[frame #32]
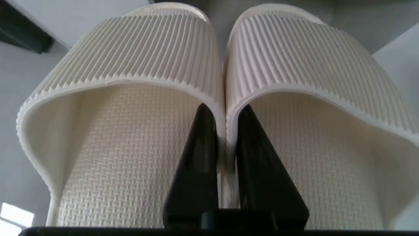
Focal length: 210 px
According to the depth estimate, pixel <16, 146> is 62cm from the camera.
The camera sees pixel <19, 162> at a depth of 61cm.
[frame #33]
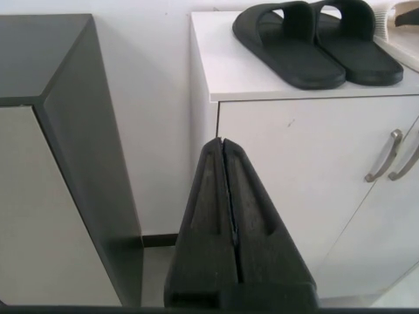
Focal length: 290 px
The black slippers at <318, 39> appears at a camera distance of 43cm.
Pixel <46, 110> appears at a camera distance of 33cm.
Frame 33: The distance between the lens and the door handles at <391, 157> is 43cm.
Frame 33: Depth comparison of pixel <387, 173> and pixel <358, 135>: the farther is pixel <387, 173>.
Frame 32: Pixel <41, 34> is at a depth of 64cm.
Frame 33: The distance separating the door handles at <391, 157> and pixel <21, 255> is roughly 64cm.
